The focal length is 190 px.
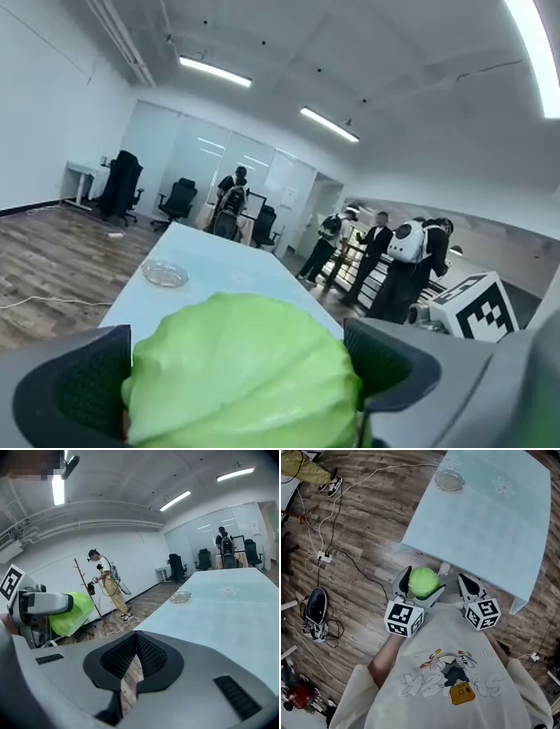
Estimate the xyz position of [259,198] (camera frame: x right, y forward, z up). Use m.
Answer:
(-0.363, 3.384, 0.467)

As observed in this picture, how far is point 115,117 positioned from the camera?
8.565 ft

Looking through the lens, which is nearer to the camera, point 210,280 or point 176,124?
point 210,280

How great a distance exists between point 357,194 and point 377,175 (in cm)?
67.5

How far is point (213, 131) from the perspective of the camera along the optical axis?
3.74m

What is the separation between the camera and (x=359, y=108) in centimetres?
369.2

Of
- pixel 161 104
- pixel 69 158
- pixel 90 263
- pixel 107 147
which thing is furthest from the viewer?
pixel 161 104

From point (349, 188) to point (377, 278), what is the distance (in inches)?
92.56

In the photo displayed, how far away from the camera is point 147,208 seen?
3.42 meters

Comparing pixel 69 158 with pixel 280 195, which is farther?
pixel 280 195

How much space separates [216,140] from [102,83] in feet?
8.10

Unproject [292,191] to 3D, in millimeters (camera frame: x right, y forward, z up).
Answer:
(299, 4654, 780)

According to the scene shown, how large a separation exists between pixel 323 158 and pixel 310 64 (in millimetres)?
2240

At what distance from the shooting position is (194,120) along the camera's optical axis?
11.625 ft

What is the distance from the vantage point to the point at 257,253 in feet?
4.36

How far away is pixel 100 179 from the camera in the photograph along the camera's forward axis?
2242mm

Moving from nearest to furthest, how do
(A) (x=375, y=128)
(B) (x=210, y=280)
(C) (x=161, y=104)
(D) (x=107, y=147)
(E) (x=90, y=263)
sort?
(B) (x=210, y=280), (E) (x=90, y=263), (D) (x=107, y=147), (C) (x=161, y=104), (A) (x=375, y=128)

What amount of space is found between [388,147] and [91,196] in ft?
19.47

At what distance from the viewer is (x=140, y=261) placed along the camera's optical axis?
1.76 m

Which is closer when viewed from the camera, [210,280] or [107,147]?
[210,280]

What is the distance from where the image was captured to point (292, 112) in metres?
4.26

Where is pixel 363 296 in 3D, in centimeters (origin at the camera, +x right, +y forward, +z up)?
(182.4, 394.6, -150.2)

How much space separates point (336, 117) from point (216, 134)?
2735mm
